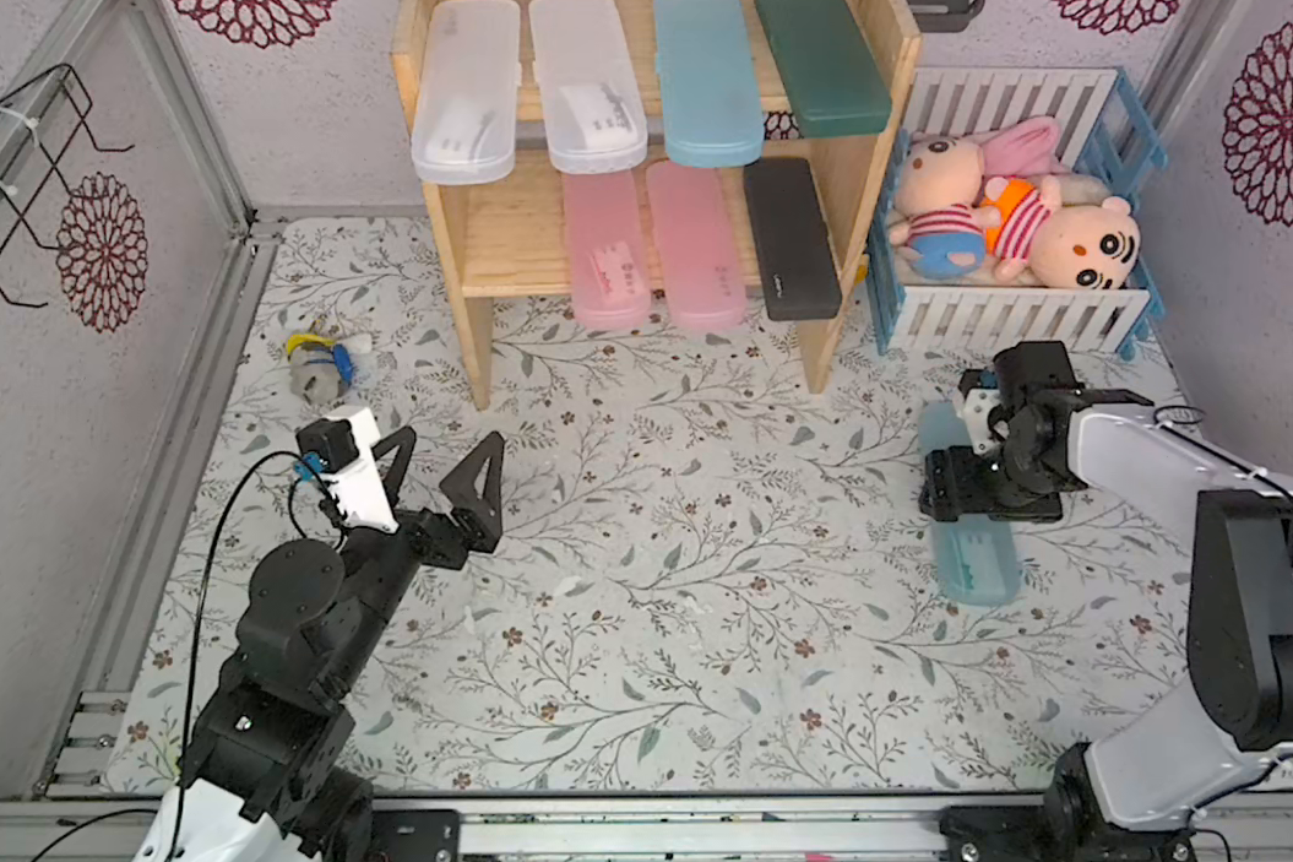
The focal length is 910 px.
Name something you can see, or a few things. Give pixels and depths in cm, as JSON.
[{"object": "black pencil case", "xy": [796, 253], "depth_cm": 89.6}, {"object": "small toy figure", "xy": [320, 370], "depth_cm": 101.8}]
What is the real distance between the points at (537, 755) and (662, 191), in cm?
54.7
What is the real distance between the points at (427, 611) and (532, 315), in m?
0.379
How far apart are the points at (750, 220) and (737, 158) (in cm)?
26.6
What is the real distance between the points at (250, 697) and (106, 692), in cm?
39.1
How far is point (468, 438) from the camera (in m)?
1.020
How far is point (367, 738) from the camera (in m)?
0.822
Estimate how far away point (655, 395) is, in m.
1.058
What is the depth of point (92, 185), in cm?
95.8
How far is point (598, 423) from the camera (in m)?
1.034
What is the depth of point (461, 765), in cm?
80.4
